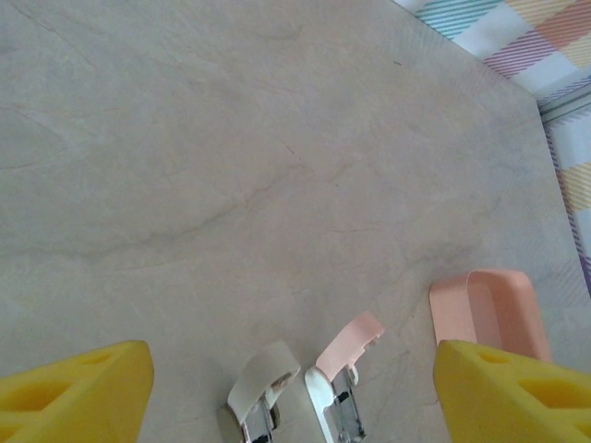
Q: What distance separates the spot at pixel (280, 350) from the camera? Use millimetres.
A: 180 millimetres.
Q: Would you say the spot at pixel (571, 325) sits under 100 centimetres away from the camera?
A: Yes.
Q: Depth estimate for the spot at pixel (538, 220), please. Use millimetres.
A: 556 millimetres.
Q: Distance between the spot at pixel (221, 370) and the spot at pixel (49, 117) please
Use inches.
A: 7.0 inches.
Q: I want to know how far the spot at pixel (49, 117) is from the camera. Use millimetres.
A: 201 millimetres.
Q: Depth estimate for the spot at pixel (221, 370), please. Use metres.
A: 0.220 metres.
